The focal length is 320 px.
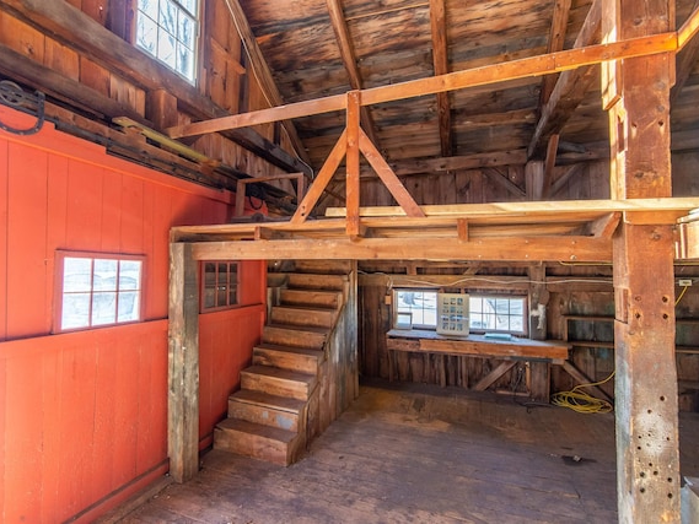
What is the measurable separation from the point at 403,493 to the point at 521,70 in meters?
3.08

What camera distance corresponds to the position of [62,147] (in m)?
2.04

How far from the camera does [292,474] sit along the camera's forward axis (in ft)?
9.09

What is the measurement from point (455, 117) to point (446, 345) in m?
3.23

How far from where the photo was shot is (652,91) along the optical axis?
1.54 meters

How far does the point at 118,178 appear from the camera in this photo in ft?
7.84

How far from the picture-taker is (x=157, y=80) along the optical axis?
264cm

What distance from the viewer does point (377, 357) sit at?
17.8 ft

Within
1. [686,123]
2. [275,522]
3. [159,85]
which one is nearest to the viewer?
[275,522]

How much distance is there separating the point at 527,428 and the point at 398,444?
1.60 metres

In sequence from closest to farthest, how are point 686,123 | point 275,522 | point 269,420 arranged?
point 275,522
point 269,420
point 686,123

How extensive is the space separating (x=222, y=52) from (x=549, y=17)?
3.44 meters

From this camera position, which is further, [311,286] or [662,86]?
[311,286]

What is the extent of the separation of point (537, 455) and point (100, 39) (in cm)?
498

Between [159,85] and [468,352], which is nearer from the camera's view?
[159,85]

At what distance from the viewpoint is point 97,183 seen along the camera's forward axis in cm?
226

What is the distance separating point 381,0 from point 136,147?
2908 millimetres

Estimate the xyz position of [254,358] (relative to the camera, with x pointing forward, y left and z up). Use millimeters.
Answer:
(3706, 1094, -1123)

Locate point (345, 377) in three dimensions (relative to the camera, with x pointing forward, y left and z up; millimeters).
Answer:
(4136, 48, -1490)

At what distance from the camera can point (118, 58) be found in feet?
7.63

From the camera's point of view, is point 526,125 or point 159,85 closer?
point 159,85

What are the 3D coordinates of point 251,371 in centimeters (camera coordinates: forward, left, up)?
(353, 108, -121)

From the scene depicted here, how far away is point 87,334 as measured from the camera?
2.19 metres
